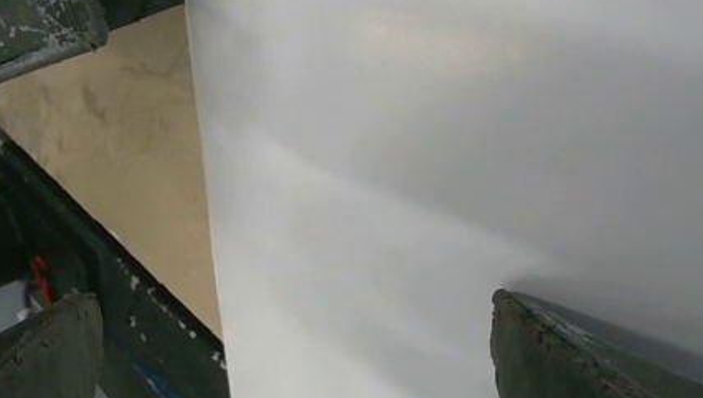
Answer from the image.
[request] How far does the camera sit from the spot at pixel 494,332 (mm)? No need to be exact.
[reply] 149 mm
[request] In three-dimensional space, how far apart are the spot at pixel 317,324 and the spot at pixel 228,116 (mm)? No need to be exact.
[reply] 66 mm
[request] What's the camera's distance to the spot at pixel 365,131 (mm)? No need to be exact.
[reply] 167 mm
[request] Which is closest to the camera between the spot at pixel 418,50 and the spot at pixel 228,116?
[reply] the spot at pixel 418,50
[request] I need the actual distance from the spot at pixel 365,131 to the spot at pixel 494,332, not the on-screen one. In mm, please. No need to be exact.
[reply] 53 mm
